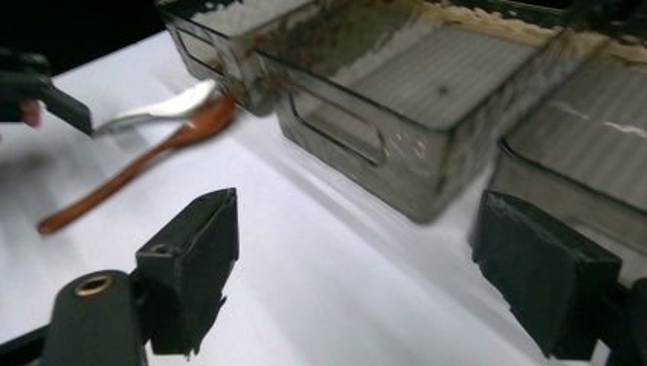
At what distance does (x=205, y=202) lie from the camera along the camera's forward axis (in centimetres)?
8.5

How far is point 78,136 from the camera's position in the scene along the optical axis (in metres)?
0.329

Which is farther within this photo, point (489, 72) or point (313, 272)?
point (489, 72)

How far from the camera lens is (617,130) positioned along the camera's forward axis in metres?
0.232

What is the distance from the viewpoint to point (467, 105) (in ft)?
0.896

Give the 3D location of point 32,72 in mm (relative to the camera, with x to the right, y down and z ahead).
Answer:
(-224, -87, 255)

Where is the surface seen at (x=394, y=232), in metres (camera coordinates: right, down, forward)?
(0.044, 0.030, 0.204)

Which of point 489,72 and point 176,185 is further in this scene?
point 489,72

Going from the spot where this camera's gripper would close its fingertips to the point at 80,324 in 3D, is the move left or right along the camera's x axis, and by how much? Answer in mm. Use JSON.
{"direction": "left", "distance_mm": 47}

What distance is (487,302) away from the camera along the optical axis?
6.66 inches

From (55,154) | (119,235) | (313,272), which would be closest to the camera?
(313,272)

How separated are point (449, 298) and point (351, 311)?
0.052m

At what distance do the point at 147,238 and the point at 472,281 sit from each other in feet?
0.689

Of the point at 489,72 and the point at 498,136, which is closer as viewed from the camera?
the point at 498,136

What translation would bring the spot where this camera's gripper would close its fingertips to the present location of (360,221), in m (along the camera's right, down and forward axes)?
(0.016, 0.016, 0.101)

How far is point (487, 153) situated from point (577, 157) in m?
0.068

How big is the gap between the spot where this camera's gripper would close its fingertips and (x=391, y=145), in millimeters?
76

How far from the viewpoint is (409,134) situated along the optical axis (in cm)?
16.2

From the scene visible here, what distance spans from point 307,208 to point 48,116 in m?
0.336

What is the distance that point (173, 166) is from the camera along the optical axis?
277 mm

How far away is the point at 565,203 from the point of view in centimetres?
12.5

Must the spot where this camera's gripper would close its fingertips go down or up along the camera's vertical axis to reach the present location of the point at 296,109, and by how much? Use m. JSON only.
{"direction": "up", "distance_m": 0.061}

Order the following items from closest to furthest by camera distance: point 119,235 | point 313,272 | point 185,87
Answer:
point 313,272 → point 119,235 → point 185,87

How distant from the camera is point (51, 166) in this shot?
11.86 inches

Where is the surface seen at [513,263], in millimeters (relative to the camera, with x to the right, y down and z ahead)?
(47, 19, 80)

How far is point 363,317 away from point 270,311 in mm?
51

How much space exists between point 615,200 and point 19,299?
1.048 ft
